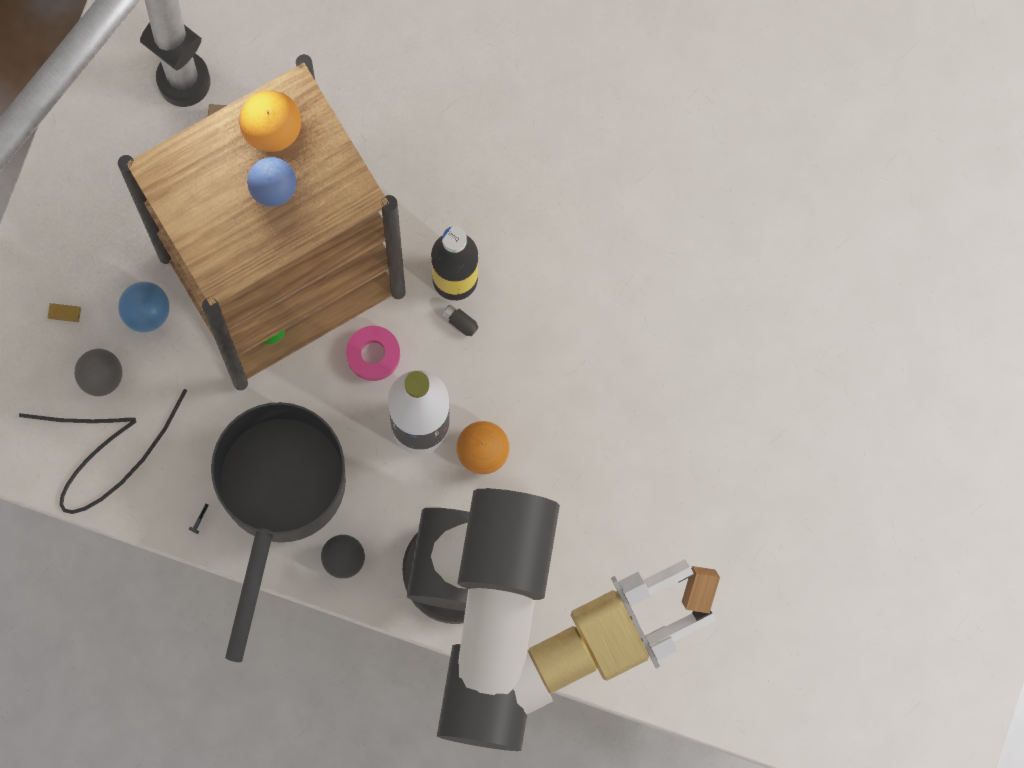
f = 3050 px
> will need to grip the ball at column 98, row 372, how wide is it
approx. 6 centimeters
